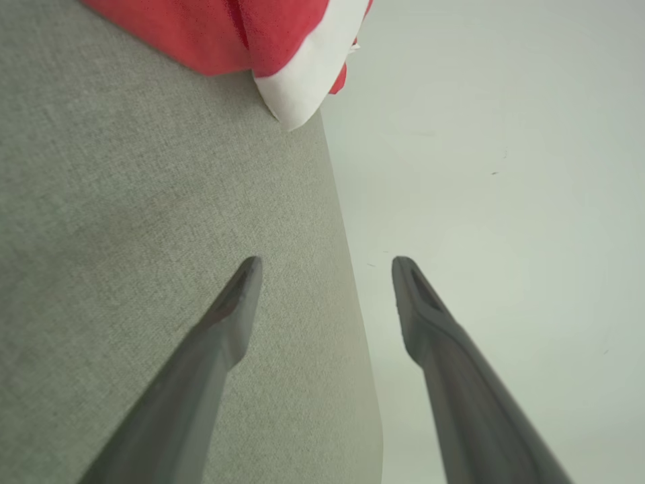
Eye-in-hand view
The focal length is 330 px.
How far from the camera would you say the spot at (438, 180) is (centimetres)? Roughly 57 cm.
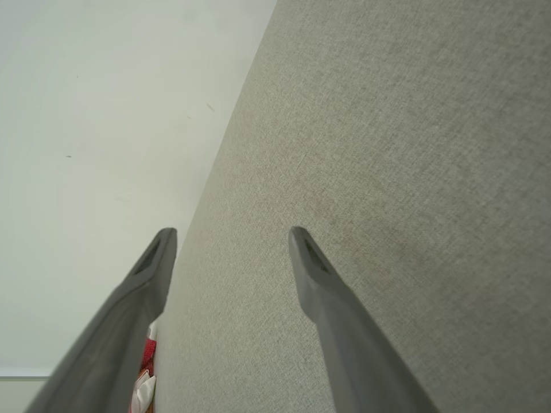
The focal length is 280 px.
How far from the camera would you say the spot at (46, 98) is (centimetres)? Roughly 44 cm.
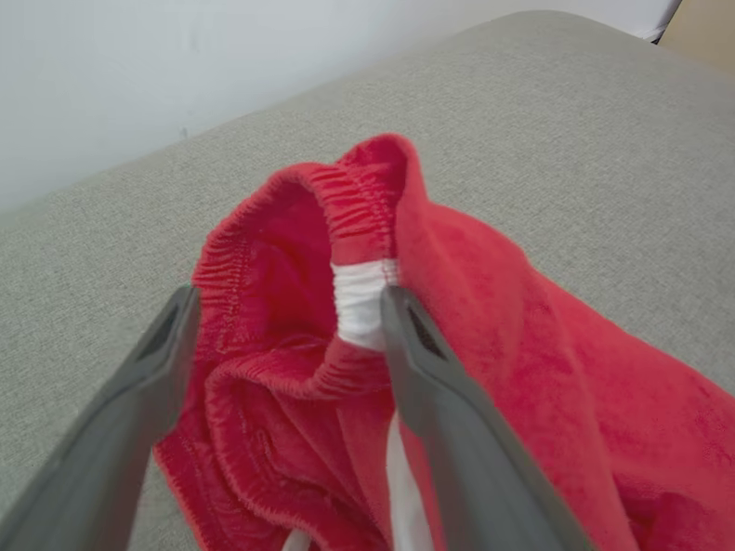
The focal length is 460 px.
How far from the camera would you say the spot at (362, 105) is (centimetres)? Roughly 35 cm.
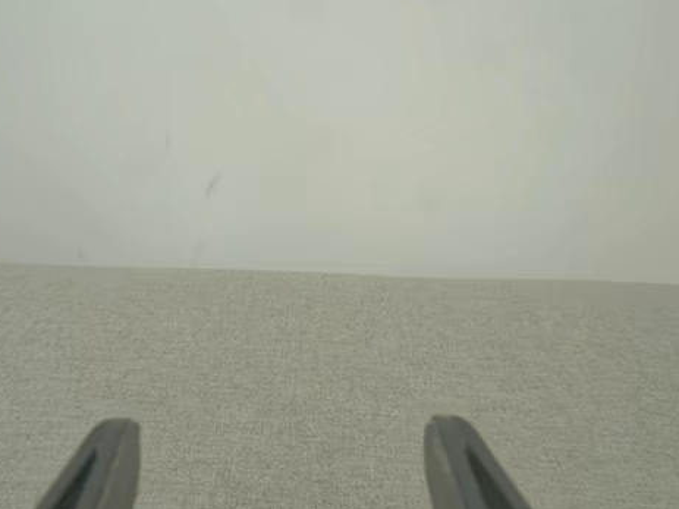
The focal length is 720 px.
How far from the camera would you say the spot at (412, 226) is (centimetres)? Roughly 60 cm.
